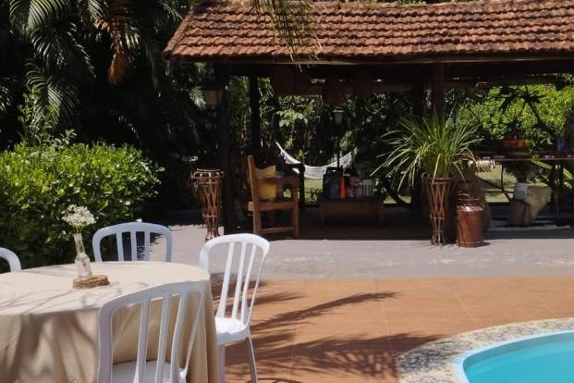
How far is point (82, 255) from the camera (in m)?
4.043
